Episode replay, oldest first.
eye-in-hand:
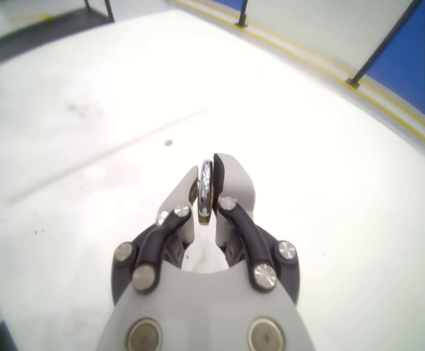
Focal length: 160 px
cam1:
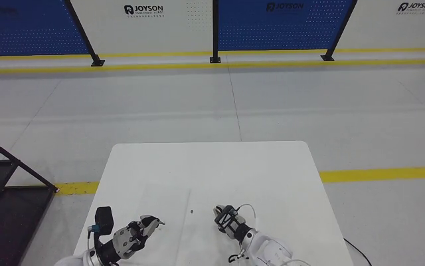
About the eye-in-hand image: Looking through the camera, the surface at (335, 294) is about 6.2 inches away.
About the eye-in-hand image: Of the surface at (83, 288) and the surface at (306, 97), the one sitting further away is the surface at (306, 97).
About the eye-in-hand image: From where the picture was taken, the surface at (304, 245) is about 7.0 inches away.
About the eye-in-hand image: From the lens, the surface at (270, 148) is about 9.5 inches away.
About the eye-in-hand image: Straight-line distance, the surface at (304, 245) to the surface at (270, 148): 5.3 inches.
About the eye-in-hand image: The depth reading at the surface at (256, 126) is 10.2 inches.
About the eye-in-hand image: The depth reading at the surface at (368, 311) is 5.8 inches.
